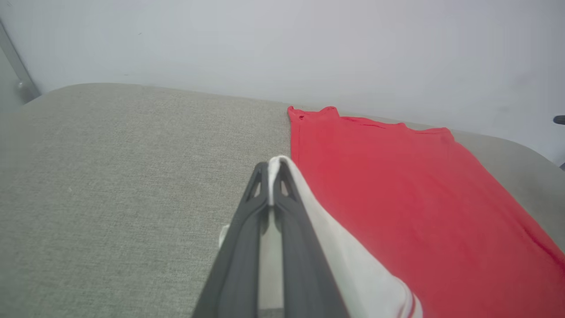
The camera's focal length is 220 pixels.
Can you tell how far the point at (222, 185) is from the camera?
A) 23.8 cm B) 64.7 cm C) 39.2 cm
A) 23.8 cm
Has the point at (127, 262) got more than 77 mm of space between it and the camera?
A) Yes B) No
A) Yes
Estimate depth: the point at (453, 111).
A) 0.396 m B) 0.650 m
B) 0.650 m
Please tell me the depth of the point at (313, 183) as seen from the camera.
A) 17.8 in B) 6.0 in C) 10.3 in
C) 10.3 in
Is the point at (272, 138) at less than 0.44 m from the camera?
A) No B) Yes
B) Yes
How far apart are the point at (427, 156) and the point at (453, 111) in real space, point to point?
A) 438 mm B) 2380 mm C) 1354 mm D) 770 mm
A) 438 mm
